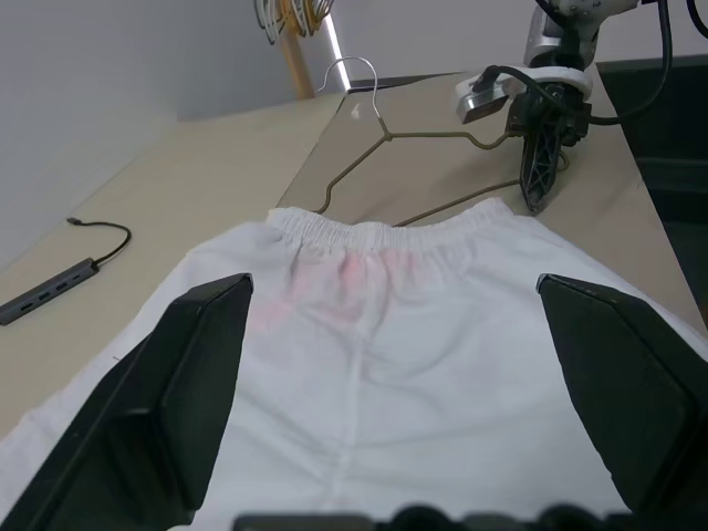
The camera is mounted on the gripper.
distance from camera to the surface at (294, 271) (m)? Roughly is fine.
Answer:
0.42 metres.
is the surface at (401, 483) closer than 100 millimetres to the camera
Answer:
No.
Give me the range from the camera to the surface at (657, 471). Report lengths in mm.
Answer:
65 millimetres.
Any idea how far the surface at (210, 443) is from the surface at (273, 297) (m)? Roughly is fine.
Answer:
0.33 metres.
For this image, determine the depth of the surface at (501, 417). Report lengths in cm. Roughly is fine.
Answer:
28 centimetres.
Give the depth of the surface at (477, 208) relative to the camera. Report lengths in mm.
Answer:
403 millimetres.
